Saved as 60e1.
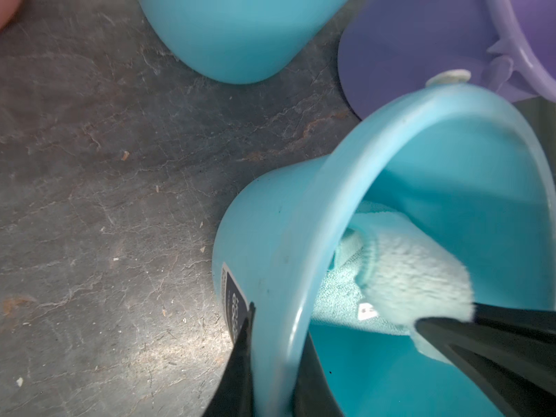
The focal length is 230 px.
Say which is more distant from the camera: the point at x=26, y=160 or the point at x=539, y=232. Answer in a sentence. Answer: From the camera's viewpoint, the farther of the point at x=26, y=160 and the point at x=539, y=232 is the point at x=26, y=160.
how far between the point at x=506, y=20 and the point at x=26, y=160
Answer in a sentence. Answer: The distance from the point at x=506, y=20 to the point at x=26, y=160 is 37.0cm.
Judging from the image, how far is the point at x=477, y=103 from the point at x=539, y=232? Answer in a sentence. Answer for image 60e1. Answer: distance from the point at x=477, y=103 to the point at x=539, y=232 is roughly 11.4cm
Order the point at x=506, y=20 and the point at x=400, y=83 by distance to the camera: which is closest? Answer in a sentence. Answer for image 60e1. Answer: The nearer to the camera, of the point at x=506, y=20 and the point at x=400, y=83, is the point at x=506, y=20.
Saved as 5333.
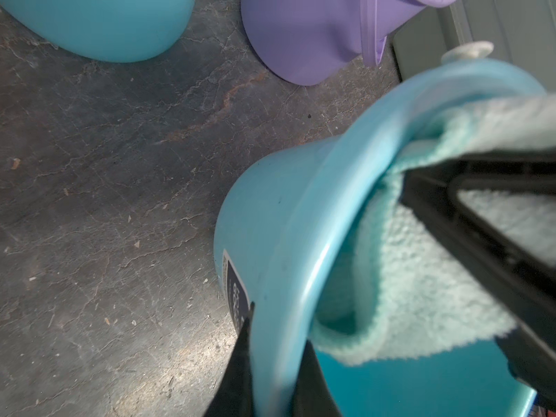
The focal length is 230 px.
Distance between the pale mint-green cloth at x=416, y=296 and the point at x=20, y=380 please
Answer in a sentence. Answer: Taking depth into account, the pale mint-green cloth at x=416, y=296 and the point at x=20, y=380 are 28.2cm apart.
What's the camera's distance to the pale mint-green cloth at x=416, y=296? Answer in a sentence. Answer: In this image, the depth of the pale mint-green cloth at x=416, y=296 is roughly 6.5cm.
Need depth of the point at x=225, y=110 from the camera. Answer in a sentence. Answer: The camera sees the point at x=225, y=110 at a depth of 28.1cm.
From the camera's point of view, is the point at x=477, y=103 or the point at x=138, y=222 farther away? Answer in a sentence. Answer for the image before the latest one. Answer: Given the point at x=138, y=222 and the point at x=477, y=103, the farther one from the lens is the point at x=138, y=222.
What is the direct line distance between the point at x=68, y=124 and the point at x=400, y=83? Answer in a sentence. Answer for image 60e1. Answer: distance from the point at x=68, y=124 to the point at x=400, y=83 is roughly 32.2cm
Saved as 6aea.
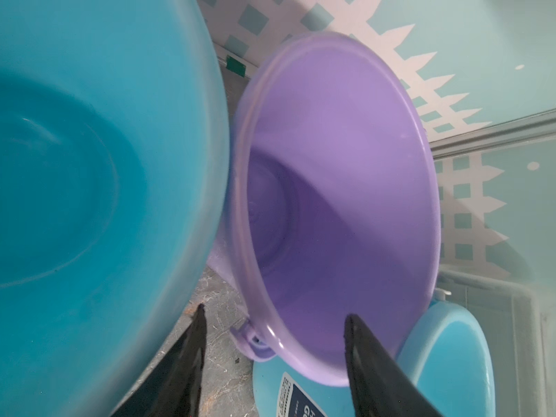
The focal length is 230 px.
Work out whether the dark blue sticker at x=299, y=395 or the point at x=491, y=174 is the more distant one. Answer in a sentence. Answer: Between the dark blue sticker at x=299, y=395 and the point at x=491, y=174, the one lying at greater depth is the point at x=491, y=174.
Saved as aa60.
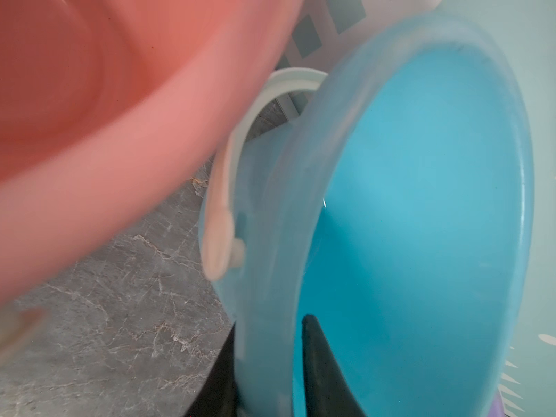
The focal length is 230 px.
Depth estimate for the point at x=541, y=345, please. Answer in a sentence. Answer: Seen from the camera, the point at x=541, y=345 lies at a depth of 37.6cm.
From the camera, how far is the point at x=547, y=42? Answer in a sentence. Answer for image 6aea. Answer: Relative to the camera, the point at x=547, y=42 sits at a depth of 29.8cm.
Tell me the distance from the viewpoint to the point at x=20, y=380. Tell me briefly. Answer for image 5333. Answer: The camera is separated from the point at x=20, y=380 by 17.9cm.
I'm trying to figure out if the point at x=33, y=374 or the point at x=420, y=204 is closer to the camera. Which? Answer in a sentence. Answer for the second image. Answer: Weighing the point at x=33, y=374 against the point at x=420, y=204 for camera distance, the nearer is the point at x=420, y=204.
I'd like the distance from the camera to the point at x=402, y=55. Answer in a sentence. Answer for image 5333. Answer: The point at x=402, y=55 has a depth from the camera of 42.6cm.
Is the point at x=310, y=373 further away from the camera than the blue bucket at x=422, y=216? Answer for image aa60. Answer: no
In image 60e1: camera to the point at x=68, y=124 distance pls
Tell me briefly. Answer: The point at x=68, y=124 sits 19.8cm from the camera.
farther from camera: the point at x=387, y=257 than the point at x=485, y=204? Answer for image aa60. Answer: yes
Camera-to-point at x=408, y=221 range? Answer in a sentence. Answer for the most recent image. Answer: The photo places the point at x=408, y=221 at a depth of 18.5cm.
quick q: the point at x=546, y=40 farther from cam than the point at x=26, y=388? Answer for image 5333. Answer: yes
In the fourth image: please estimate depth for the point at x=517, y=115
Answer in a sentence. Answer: From the look of it, the point at x=517, y=115 is 12.1cm from the camera.
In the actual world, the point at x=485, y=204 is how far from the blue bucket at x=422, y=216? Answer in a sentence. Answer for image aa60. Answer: The real-world distance between the point at x=485, y=204 and the blue bucket at x=422, y=216 is approximately 3.6cm.
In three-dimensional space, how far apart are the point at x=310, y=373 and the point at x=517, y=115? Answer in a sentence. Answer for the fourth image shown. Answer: The real-world distance between the point at x=310, y=373 and the point at x=517, y=115 is approximately 15.4cm.
